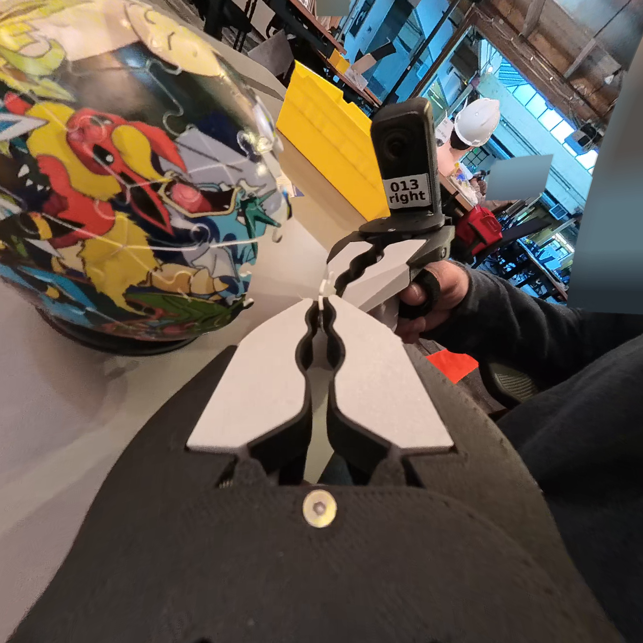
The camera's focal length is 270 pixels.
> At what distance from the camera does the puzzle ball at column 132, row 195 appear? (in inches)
3.0 in
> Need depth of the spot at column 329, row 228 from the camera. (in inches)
15.8 in
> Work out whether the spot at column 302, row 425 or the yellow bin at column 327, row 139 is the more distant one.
the yellow bin at column 327, row 139
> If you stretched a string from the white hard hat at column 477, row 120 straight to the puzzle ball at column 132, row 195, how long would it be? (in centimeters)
185.0 cm
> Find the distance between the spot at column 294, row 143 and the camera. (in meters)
0.515 m
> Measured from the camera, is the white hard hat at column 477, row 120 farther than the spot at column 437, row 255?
yes
